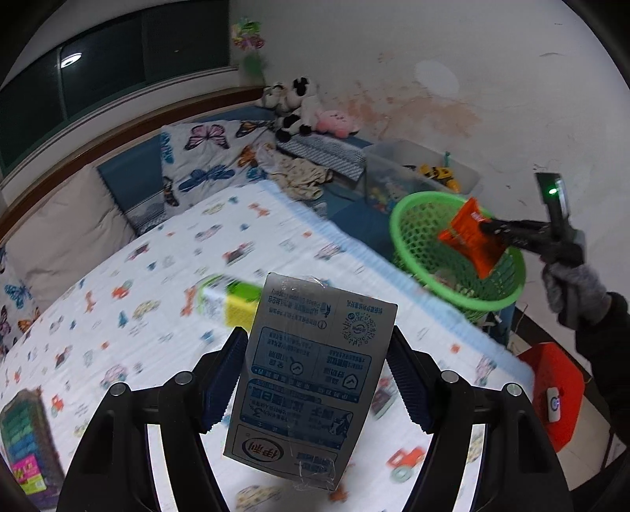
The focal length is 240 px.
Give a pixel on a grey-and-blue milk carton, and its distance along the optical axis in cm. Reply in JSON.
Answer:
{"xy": [310, 378], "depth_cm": 9.2}

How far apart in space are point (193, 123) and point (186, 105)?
386 millimetres

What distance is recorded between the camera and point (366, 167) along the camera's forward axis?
0.953m

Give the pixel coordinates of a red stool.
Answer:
[551,389]

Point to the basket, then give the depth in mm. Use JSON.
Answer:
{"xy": [414, 224], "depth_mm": 459}

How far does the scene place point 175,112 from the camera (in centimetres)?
105.6

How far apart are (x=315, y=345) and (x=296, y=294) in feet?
0.077

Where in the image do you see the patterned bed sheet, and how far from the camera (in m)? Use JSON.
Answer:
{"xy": [138, 299], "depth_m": 0.325}

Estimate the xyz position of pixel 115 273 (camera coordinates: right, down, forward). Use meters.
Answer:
(-0.391, 0.010, 0.359)

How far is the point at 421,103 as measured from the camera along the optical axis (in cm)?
83.7

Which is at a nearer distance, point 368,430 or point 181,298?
point 368,430

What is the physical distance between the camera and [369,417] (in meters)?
0.229

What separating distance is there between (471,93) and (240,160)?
111.5cm

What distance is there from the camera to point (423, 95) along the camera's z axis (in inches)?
31.67

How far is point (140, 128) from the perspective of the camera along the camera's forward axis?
0.963 m

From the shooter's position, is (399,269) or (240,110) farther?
(240,110)

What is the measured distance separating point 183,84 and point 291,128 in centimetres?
104.6

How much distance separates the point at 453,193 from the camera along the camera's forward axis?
26.64 inches

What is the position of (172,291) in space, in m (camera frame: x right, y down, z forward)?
(-0.225, 0.036, 0.340)

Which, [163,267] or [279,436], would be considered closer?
[279,436]

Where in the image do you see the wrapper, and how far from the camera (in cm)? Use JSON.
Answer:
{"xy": [470, 240], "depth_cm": 33.0}

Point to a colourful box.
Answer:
(23, 440)

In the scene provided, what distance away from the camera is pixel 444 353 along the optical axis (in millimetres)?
276
